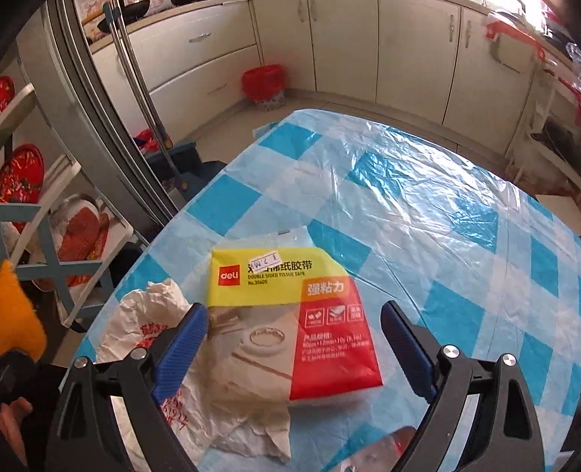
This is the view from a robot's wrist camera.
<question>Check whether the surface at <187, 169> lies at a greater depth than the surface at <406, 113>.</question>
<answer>No.</answer>
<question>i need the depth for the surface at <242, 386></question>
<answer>The photo places the surface at <242, 386> at a depth of 10.6 centimeters.</answer>
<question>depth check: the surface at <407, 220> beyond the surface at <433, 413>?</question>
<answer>Yes.</answer>
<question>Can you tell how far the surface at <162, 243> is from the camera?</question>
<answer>The surface at <162, 243> sits 19.6 centimeters from the camera.</answer>
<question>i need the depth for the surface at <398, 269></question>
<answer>The depth of the surface at <398, 269> is 15.7 centimeters.</answer>
